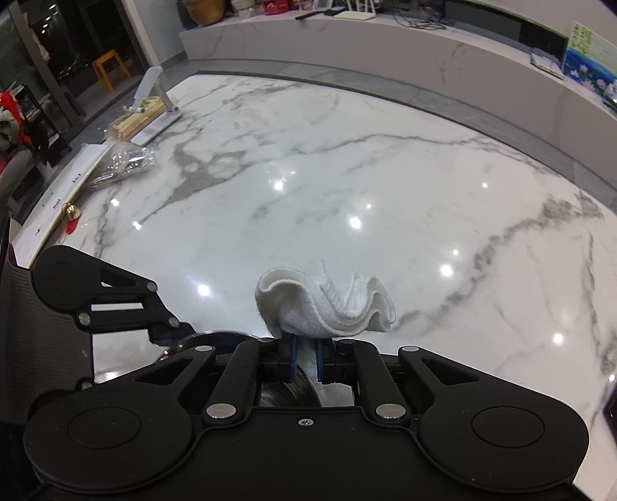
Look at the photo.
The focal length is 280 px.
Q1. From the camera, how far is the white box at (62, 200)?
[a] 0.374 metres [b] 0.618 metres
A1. [a] 0.374 metres

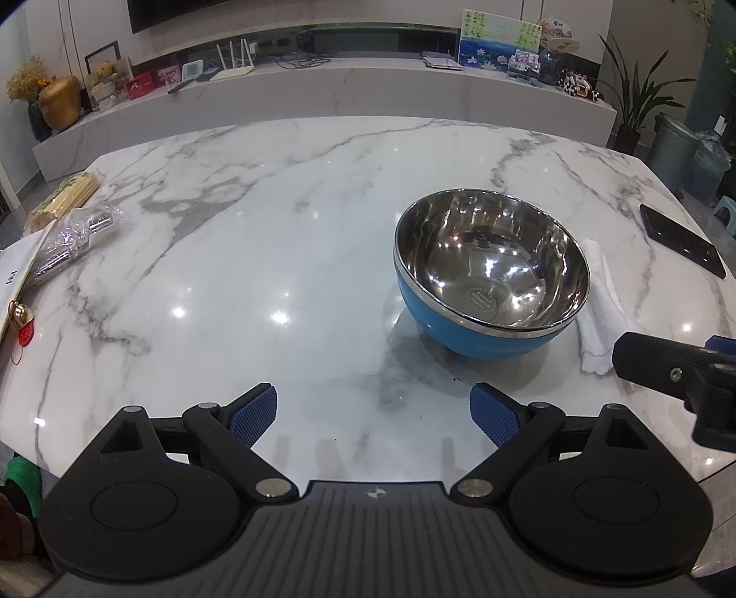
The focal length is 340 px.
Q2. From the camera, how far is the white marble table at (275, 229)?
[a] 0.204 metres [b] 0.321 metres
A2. [b] 0.321 metres

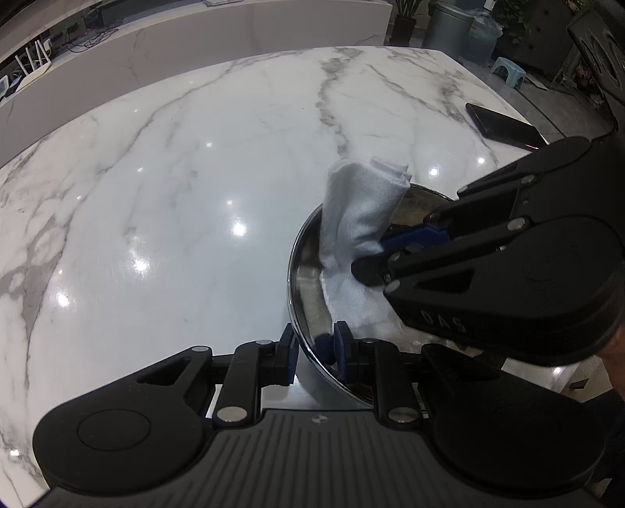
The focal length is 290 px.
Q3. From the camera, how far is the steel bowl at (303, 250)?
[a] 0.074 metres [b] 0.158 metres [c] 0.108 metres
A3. [b] 0.158 metres

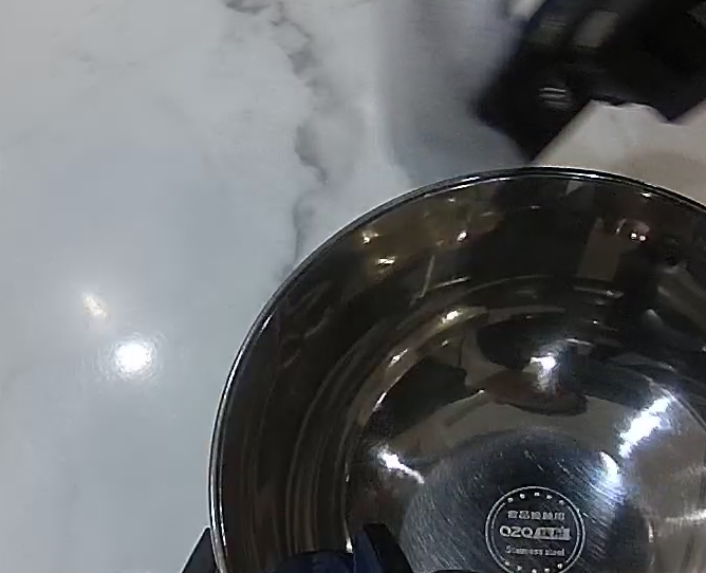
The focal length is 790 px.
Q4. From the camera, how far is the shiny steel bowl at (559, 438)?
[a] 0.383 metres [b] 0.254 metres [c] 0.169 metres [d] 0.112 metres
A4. [c] 0.169 metres

